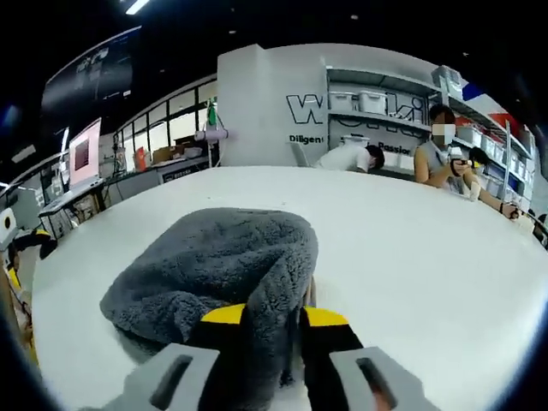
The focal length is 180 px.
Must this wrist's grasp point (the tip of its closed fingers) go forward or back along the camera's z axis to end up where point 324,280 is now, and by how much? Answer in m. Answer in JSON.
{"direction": "forward", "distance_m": 0.075}

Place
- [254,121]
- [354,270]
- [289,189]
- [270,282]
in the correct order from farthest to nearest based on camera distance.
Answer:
[254,121] → [289,189] → [354,270] → [270,282]

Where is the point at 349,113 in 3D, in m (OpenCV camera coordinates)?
(0.793, -1.135, 1.544)

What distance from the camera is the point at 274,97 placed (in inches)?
87.31

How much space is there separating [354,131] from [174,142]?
382.4 centimetres

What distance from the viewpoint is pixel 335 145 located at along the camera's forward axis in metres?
2.288

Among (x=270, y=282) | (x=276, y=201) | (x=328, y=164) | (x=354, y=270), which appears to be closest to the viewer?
(x=270, y=282)

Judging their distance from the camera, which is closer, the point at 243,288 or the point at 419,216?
the point at 243,288

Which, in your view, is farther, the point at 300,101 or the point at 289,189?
the point at 300,101

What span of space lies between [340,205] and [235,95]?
275.4cm

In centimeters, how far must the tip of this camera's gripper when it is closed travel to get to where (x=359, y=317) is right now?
8.7

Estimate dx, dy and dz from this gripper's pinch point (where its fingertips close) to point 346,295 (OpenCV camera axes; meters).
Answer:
(0.068, 0.028, 0.050)

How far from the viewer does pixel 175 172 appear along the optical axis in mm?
2051

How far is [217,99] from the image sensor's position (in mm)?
2319

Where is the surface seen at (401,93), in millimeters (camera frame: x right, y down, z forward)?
(1792, -1802, 1595)

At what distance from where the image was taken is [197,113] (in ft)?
10.121

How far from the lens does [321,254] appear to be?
25.0cm

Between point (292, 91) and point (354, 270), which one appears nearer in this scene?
point (354, 270)

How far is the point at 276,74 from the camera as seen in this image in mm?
2033

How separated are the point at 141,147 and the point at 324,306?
2.586m

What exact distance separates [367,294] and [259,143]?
2702mm

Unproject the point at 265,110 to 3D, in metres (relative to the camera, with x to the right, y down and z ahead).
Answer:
(-0.133, -1.653, 2.330)

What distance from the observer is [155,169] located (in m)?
1.757

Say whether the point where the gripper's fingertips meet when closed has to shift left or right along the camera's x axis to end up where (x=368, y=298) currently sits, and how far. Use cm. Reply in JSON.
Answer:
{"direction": "right", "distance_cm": 9.3}

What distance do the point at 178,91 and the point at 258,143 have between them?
2.590m

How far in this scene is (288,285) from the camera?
11.3cm

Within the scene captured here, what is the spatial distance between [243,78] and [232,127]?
2.759ft
